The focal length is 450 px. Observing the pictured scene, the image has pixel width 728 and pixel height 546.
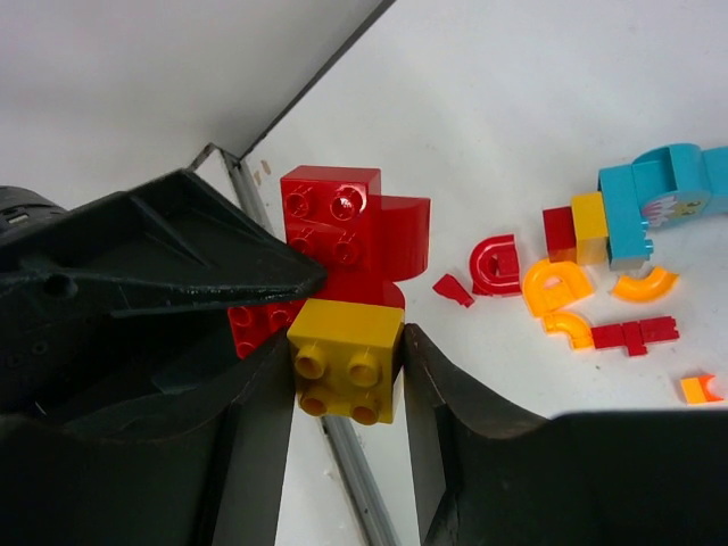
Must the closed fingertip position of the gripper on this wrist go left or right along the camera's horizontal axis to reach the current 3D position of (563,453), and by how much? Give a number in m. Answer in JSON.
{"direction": "right", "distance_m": 0.020}

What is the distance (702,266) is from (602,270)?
61 mm

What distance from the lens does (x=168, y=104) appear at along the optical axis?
1.991 ft

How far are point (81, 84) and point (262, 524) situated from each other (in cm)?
62.0

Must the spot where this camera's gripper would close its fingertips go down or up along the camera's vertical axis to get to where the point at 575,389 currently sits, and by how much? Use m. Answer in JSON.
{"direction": "down", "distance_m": 0.064}

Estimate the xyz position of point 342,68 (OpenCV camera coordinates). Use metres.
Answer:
(-0.029, -0.257, 0.554)

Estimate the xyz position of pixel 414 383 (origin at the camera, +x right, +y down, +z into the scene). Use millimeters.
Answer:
(11, 25, 106)

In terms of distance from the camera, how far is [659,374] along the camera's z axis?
0.302 m

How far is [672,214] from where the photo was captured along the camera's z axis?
0.288 m

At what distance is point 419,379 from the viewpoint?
4.00 inches

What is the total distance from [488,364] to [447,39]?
33.9cm

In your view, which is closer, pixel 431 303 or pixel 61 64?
pixel 431 303

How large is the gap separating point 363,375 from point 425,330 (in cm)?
29.0

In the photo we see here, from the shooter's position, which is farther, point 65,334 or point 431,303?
point 431,303

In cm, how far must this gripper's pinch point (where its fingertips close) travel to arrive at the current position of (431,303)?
27.0

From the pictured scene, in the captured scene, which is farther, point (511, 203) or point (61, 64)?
point (61, 64)

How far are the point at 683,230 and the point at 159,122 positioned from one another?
624 mm

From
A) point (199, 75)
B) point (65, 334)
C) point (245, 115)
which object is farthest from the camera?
point (245, 115)

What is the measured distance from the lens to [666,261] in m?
0.314

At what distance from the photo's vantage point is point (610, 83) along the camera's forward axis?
365 millimetres

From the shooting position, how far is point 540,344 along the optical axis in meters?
0.350

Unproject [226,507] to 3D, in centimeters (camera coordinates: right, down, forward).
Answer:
(-2.2, 3.6, 6.9)

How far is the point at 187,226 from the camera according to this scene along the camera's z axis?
163 millimetres

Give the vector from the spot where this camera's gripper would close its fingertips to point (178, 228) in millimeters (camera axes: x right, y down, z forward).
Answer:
(-63, -37, 13)

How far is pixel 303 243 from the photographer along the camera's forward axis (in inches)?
6.05

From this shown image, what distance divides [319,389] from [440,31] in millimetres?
466

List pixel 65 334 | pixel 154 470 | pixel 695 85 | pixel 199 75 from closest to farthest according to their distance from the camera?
pixel 154 470 → pixel 65 334 → pixel 695 85 → pixel 199 75
